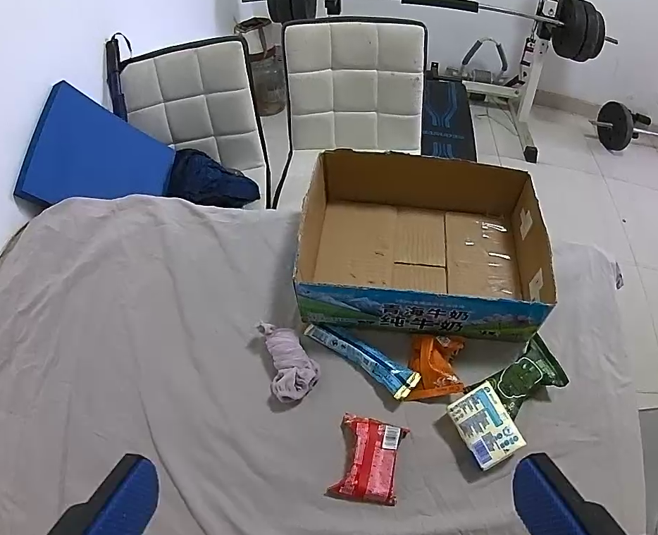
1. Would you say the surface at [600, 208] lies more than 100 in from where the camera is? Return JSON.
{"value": false}
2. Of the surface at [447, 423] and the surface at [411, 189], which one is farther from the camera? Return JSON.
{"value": "surface at [411, 189]"}
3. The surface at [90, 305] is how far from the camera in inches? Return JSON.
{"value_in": 23.9}
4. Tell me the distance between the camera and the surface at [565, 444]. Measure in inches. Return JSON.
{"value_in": 18.1}
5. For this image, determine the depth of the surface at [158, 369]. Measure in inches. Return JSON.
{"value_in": 21.4}
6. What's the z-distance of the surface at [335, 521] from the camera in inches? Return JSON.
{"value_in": 16.7}
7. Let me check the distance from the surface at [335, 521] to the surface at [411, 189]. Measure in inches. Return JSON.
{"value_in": 18.6}
